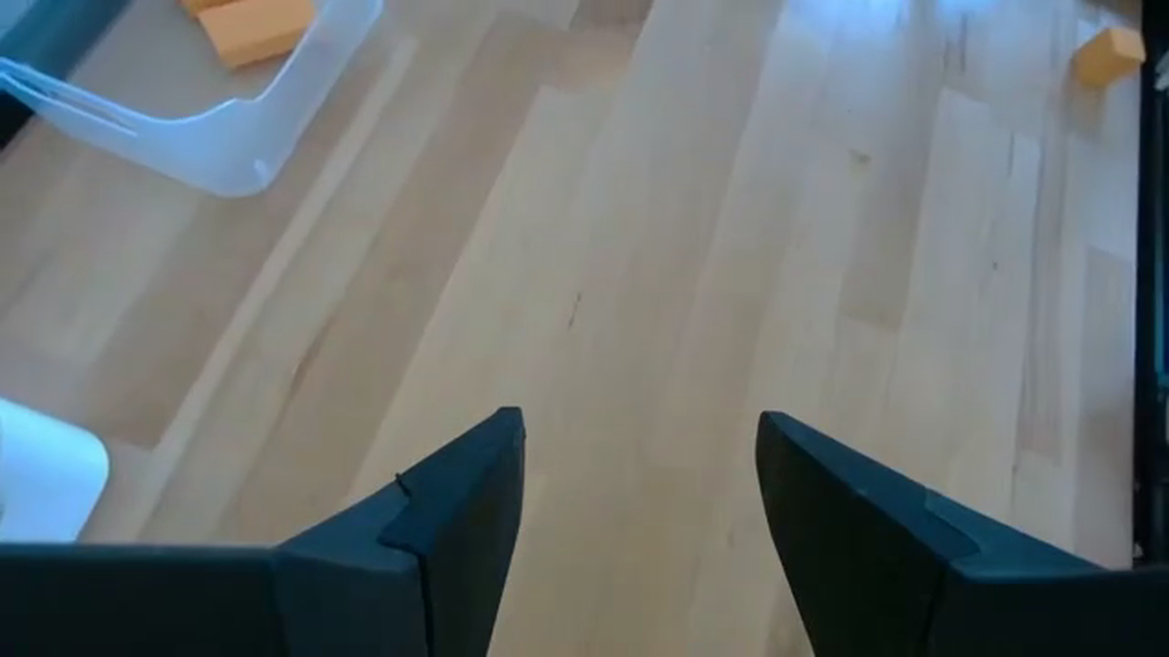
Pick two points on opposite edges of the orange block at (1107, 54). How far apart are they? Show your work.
Physical size ≈ 4.1 cm
Endpoints: (1098, 35), (1119, 77)
Apparent size = √((1119 − 1098)² + (77 − 35)²) = 47 px
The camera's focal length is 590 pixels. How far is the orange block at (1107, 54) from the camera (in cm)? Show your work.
Depth = focal length × physical size ÷ apparent size = 590 × 4.1 ÷ 47 = 51.5 cm
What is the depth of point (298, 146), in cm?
34.8
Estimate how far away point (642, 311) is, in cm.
36.1
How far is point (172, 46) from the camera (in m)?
0.350
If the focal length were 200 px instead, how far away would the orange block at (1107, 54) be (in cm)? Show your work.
Depth = focal length × physical size ÷ apparent size = 200 × 4.1 ÷ 47 = 17.4 cm
